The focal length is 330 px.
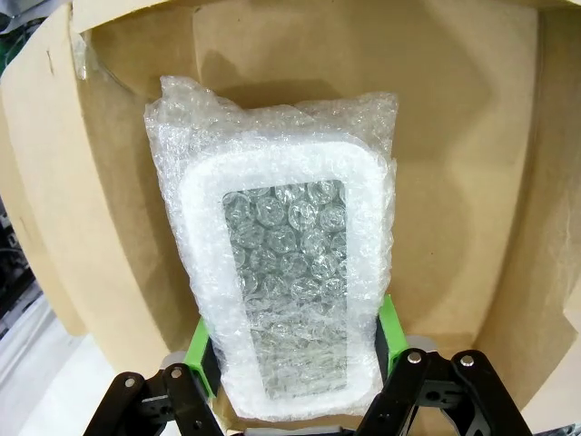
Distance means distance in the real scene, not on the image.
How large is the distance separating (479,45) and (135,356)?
0.24m

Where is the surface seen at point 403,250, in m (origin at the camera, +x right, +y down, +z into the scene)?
(0.066, 0.016, 0.188)

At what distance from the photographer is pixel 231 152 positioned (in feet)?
0.31

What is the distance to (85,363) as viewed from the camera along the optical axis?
1058mm

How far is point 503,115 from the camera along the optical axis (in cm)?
14.0

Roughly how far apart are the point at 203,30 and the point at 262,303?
0.438ft

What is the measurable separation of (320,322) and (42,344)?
146.5 cm

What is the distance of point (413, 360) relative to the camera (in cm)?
9.6

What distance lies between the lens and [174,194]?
10.0 centimetres

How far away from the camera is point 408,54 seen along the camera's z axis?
0.14m

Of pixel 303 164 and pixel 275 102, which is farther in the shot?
pixel 275 102

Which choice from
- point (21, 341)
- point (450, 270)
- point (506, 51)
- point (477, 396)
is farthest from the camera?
point (21, 341)

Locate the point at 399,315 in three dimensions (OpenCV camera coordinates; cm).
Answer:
(7.4, 6.4, 21.4)

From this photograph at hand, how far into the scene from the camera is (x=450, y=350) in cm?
22.2

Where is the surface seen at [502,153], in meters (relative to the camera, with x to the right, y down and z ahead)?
(0.113, -0.037, 0.150)

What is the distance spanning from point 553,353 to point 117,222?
0.663 feet

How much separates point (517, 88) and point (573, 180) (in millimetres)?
55

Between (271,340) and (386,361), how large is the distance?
45 millimetres

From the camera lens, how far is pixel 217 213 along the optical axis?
0.10 m

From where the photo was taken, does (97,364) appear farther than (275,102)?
Yes

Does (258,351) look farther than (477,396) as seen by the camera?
Yes

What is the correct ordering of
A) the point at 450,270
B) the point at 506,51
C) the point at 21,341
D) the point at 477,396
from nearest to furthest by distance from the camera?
the point at 477,396
the point at 506,51
the point at 450,270
the point at 21,341

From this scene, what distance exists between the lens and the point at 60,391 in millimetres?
894
